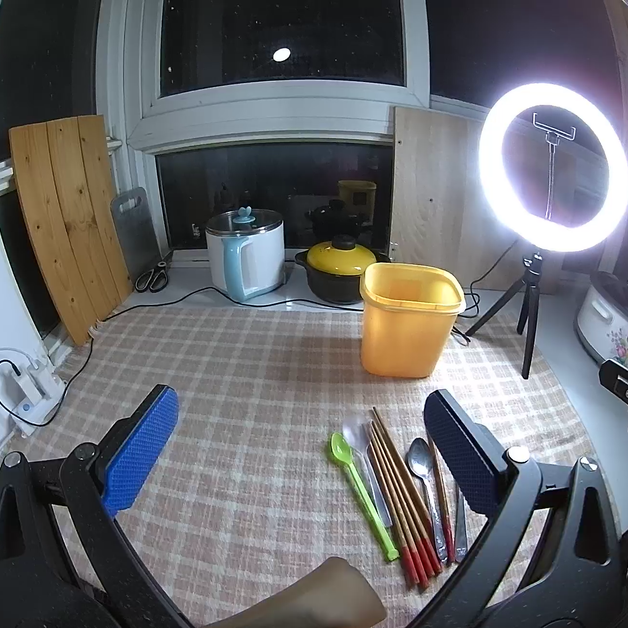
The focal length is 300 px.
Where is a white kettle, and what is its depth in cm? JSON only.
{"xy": [244, 240], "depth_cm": 54.3}
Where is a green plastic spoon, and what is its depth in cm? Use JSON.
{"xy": [338, 446], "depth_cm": 32.7}
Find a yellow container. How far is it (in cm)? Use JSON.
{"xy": [413, 304], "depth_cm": 34.4}
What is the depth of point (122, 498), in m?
0.062
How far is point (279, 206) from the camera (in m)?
0.728
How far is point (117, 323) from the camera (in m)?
0.542
